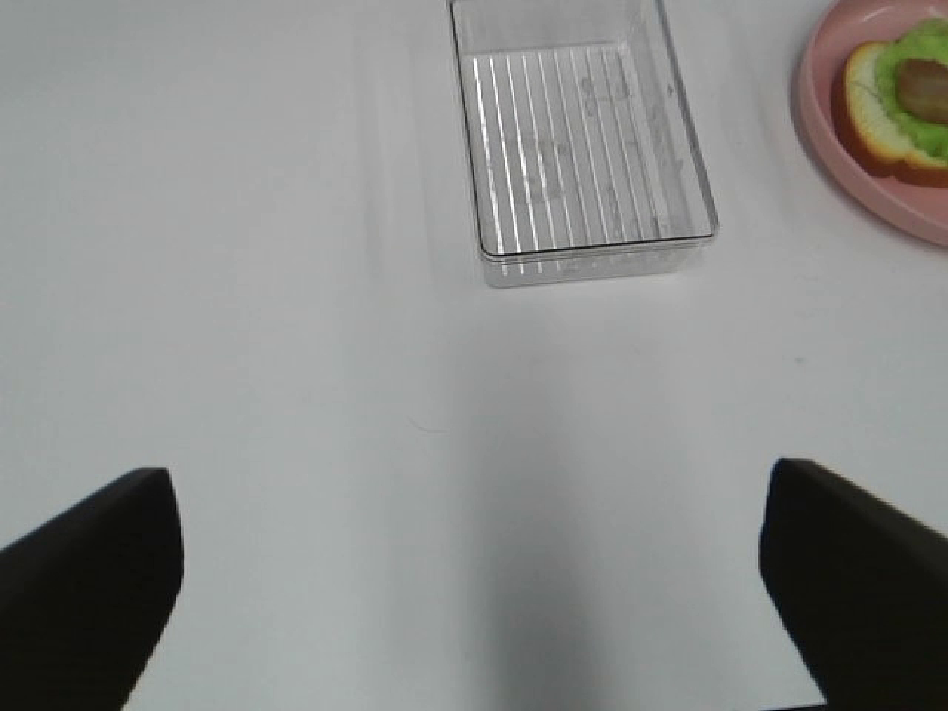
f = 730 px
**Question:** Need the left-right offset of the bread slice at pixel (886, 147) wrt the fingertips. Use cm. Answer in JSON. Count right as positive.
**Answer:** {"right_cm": 25.4}

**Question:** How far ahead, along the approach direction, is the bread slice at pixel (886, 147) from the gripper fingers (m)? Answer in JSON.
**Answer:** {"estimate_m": 0.347}

